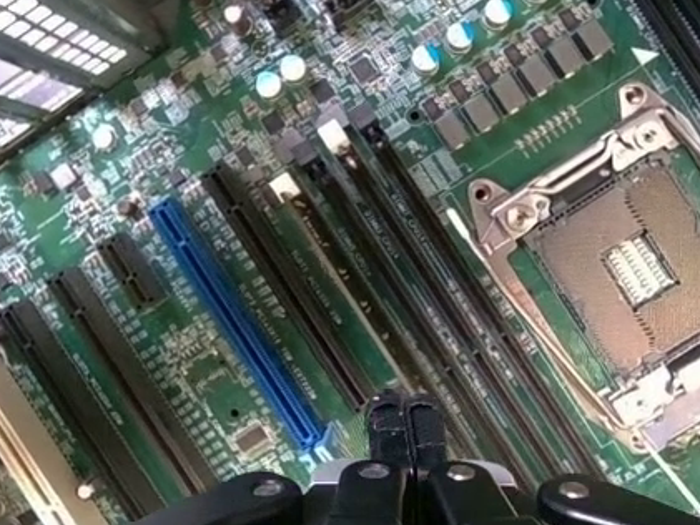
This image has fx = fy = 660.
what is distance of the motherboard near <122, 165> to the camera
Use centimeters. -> Roughly 21.4 centimetres from the viewpoint.
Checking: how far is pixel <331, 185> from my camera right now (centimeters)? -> 20.4 centimetres from the camera.
